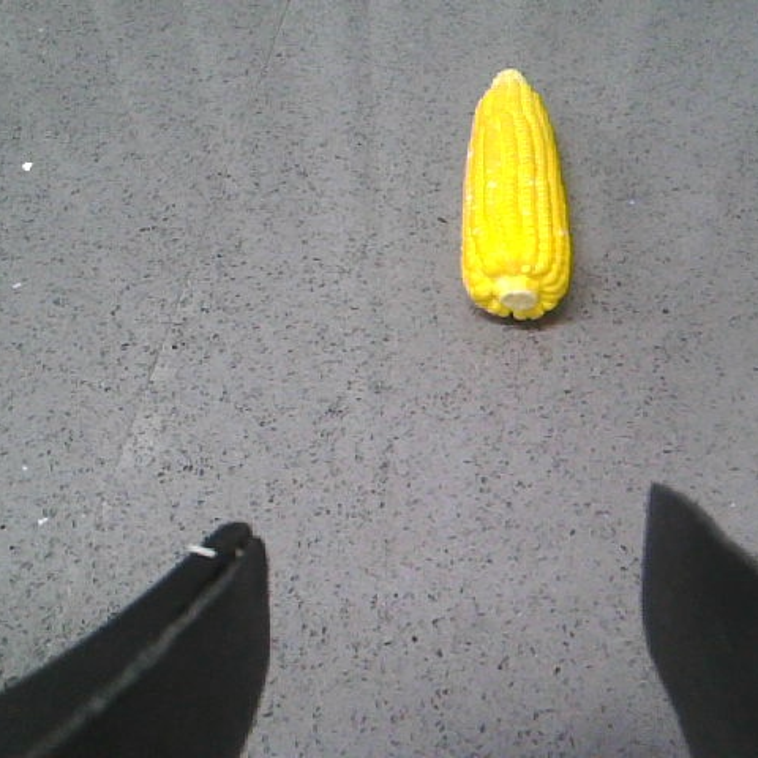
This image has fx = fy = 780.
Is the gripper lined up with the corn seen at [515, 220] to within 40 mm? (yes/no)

Yes.

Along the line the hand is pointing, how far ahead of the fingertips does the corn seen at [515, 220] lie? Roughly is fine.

About 26 cm along the axis.

